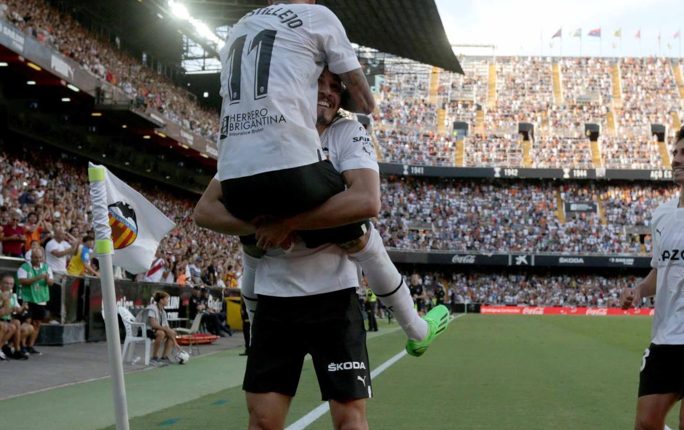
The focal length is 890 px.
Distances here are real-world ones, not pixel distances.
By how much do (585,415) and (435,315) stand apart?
5.10 metres

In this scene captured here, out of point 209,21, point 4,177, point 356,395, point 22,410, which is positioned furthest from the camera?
point 209,21

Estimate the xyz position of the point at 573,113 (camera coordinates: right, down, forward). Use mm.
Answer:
(15978, -7059, 60867)

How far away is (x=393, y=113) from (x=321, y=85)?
58625 millimetres

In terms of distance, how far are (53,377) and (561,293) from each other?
46.5 metres

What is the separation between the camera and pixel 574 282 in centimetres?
5524

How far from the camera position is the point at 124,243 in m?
4.34

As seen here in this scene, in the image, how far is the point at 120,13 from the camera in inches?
1411

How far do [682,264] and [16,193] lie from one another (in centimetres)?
2184

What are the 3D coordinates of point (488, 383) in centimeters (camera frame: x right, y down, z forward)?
(196, 226, 1175)

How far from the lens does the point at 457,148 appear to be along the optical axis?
194 ft

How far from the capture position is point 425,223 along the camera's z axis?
57.1m

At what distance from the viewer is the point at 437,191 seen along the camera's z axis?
2312 inches

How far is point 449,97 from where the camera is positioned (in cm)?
6342

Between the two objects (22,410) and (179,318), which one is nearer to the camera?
(22,410)

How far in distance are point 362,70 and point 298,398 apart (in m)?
6.80

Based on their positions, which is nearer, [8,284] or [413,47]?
[8,284]

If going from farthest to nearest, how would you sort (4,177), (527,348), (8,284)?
(4,177), (527,348), (8,284)

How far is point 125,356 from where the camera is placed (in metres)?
15.2

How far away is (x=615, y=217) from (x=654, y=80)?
12.9 metres

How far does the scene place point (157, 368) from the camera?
46.1 ft

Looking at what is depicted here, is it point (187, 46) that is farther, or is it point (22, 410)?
point (187, 46)

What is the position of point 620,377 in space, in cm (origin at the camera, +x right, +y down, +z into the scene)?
(402, 235, 1251)
